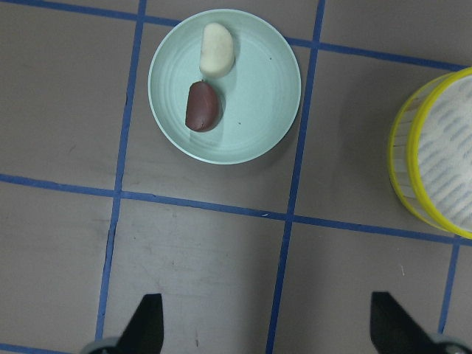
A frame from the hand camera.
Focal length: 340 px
**Tell me the horizontal and vertical moves to align the end effector with the brown bun. [inches] Roughly is fine. Reply in plain English.**
That's 2 in left and 5 in up.

**would 6 in of forward travel leave the gripper short of the brown bun
Write 1 for yes and 0 for no.**
1

